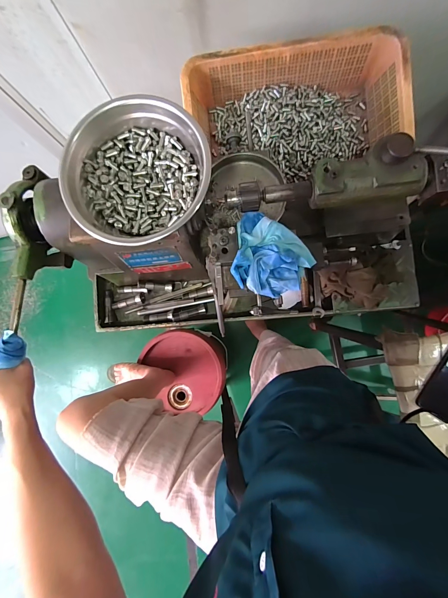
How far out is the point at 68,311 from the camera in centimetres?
142.4

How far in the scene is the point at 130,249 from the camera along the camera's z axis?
0.443m

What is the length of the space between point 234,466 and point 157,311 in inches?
14.37

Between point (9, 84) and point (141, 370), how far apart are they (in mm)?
817

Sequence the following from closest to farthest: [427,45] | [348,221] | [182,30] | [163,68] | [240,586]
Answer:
1. [240,586]
2. [348,221]
3. [182,30]
4. [163,68]
5. [427,45]

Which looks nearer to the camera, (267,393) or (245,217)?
(245,217)

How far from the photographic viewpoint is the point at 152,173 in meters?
0.355

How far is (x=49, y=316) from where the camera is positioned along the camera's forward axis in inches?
57.01

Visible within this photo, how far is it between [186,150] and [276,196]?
0.467ft

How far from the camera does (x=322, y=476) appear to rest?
0.239 m

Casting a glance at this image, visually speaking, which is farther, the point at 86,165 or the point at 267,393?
the point at 267,393

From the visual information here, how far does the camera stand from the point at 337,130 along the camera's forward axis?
0.596 meters

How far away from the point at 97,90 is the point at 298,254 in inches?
26.87

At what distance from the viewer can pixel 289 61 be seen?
54.1 cm

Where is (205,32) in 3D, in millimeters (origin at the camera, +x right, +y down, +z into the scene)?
(-39, -569, 592)

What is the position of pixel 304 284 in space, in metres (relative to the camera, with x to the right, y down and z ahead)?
(0.177, -0.032, 0.611)

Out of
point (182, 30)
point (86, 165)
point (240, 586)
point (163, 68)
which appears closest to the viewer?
point (240, 586)

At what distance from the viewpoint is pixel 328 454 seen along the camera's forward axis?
273 millimetres

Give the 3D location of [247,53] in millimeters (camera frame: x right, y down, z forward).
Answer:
(45, -464, 524)

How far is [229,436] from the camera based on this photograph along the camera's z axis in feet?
1.584

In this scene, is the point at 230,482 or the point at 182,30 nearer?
the point at 230,482

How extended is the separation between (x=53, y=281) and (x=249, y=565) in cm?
153.8

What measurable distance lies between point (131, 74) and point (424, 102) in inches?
35.75
